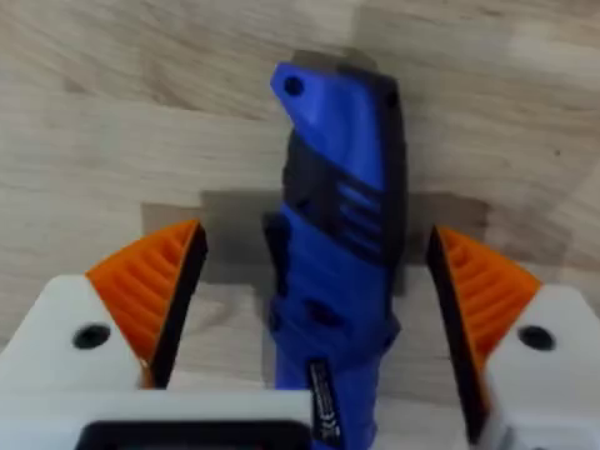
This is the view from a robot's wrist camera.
The distance from the camera to the point at column 573, row 278 is 21 cm.
The distance from the camera to the point at column 115, row 360 is 12 cm.
The distance from the camera to the point at column 53, row 216 is 21 cm.
The distance from the camera to the point at column 248, row 74 is 19 cm.
The distance from the camera to the point at column 365, row 254 is 17 cm.
The distance from the camera to the point at column 111, row 124 is 20 cm.
The z-distance from the camera to the point at column 440, row 176 is 20 cm.
